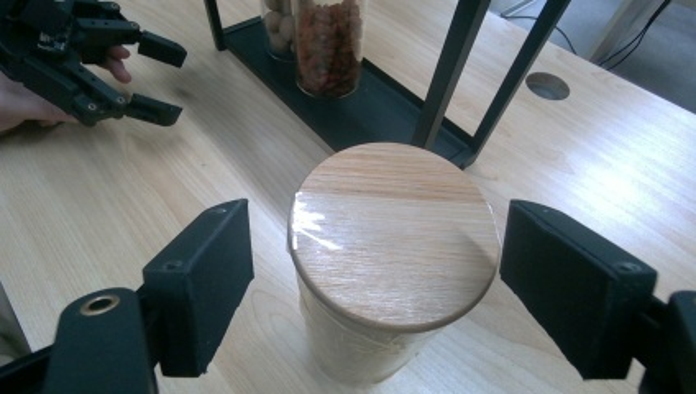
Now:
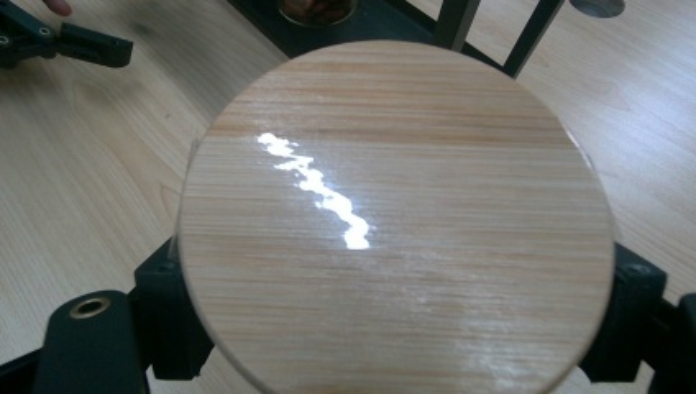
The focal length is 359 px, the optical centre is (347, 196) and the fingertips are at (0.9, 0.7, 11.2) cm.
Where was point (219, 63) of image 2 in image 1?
[246, 123]
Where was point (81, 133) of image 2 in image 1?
[132, 176]
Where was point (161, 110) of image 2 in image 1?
[198, 160]
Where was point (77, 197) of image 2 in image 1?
[128, 229]
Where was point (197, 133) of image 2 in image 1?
[229, 180]
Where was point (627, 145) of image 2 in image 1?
[572, 201]
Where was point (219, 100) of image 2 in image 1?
[246, 154]
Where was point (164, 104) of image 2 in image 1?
[201, 155]
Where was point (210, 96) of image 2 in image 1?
[239, 150]
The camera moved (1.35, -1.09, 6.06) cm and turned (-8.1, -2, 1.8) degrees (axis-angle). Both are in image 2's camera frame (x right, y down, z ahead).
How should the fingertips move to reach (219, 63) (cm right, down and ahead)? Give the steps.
In image 1: (246, 123)
Lens distortion: small
With the camera's turn undone = (246, 123) rotated by (8.1, 2, -1.8) degrees = (253, 72)
Disparity in x = 253 − 219 = 34 px
Pixels from centre = 253 − 347 = -94 px
Depth = (focal length × move right − pixels from centre × move ahead) / disparity = (359 × 1.35 − (-94) × 6.06) / 34 = (484.65 − (-569.64)) / 34 = 1054.29 / 34 = 31.0 cm
Right of the camera ≈ -11.2 cm
Down from the camera ≈ -11.6 cm
Offset = (right, down, depth) − fingertips = (-11.2, -11.6, 31.0) − (0.9, 0.7, 11.2) = (-12.1, -12.3, 19.8) cm
Would closing now pinch that exact spot? no
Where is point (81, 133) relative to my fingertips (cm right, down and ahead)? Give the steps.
In image 1: (132, 176)
Lens distortion: small
With the camera's turn undone = (132, 176) rotated by (8.1, 2, -1.8) degrees = (144, 132)
Disparity in x = 144 − 81 = 63 px
Pixels from centre = 144 − 347 = -203 px
Depth = (focal length × move right − pixels from centre × move ahead) / disparity = (359 × 1.35 − (-203) × 6.06) / 63 = (484.65 − (-1230.18)) / 63 = 1714.83 / 63 = 27.2 cm
Right of the camera ≈ -20.4 cm
Down from the camera ≈ -4.9 cm
Offset = (right, down, depth) − fingertips = (-20.4, -4.9, 27.2) − (0.9, 0.7, 11.2) = (-21.3, -5.6, 16.0) cm
Would closing now pinch that exact spot? no
